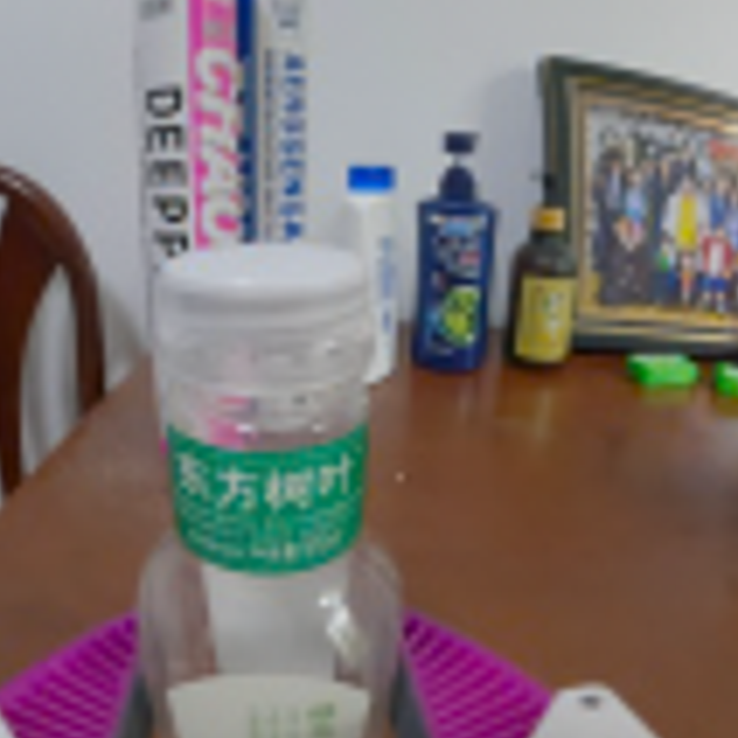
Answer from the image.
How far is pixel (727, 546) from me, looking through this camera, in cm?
approx. 34.7 centimetres
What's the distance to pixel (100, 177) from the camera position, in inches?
approx. 27.1 inches
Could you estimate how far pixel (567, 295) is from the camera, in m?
approx. 0.603 metres
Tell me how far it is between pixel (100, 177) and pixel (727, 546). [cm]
approx. 76.5 centimetres
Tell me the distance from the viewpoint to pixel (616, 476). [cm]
approx. 43.3 centimetres
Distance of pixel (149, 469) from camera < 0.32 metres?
nope
